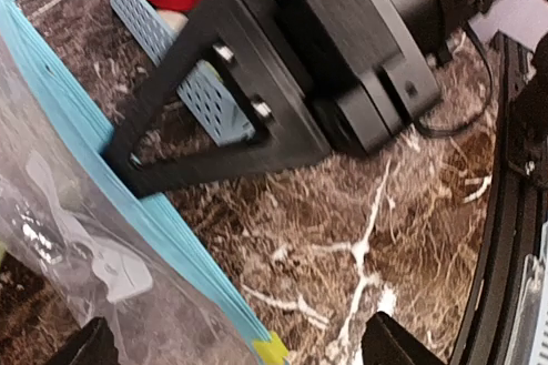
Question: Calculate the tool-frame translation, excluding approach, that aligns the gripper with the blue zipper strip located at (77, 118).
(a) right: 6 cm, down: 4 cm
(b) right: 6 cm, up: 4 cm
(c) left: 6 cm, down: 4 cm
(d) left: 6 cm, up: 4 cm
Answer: d

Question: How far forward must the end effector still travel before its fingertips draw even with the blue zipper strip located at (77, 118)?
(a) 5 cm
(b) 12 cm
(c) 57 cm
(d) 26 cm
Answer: a

